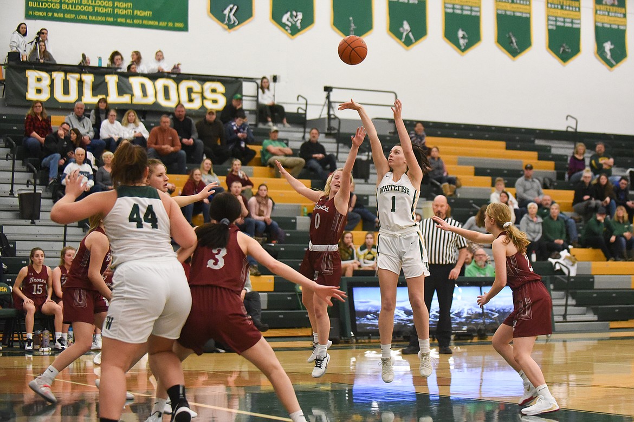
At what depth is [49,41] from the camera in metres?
17.9

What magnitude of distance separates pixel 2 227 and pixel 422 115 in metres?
12.6

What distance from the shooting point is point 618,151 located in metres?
22.6

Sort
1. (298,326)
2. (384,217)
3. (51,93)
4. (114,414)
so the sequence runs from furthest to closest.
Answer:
(51,93), (298,326), (384,217), (114,414)

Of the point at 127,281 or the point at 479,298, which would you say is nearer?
the point at 127,281

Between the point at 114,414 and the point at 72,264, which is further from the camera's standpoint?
the point at 72,264

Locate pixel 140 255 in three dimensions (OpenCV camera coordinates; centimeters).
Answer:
(-100, 25, 425)

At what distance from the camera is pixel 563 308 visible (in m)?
14.8

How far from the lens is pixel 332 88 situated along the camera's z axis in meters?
19.7

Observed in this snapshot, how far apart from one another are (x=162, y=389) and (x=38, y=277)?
6.92 meters

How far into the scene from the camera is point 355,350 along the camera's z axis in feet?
34.2

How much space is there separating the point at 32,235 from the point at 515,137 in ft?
46.1

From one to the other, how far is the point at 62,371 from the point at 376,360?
142 inches

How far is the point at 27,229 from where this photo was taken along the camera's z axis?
1312cm

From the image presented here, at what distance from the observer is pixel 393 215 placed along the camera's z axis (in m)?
7.04

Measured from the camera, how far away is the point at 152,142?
1461 centimetres

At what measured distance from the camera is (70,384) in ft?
22.5

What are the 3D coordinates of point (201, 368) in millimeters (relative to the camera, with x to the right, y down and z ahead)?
(-1268, 1740, 8258)

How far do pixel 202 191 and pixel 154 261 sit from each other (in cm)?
128

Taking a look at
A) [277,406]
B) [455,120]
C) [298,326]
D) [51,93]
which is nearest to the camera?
[277,406]

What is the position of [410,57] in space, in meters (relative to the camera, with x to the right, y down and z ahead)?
(2.69, -4.42, 21.58)

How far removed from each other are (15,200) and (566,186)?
44.4 feet

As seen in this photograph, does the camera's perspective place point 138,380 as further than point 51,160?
No
